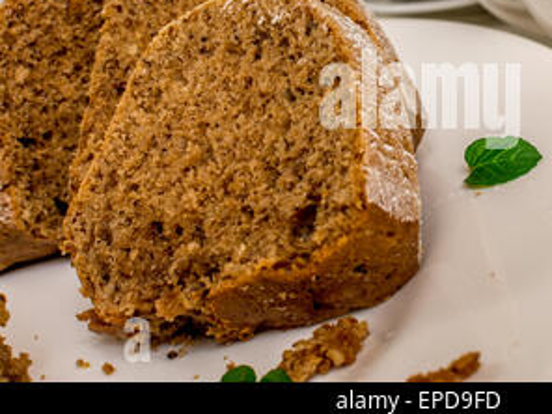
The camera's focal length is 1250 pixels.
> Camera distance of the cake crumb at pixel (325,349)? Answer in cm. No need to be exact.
Roughly 29 cm from the viewpoint.
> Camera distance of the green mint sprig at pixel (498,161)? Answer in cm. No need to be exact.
Roughly 32 cm from the viewpoint.
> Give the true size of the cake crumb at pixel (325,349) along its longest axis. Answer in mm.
Somewhere around 21 mm.
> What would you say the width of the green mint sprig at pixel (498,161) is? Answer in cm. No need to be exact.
Somewhere near 1 cm.
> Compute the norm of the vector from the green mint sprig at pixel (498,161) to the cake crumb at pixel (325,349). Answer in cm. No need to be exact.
Best guess: 7 cm.
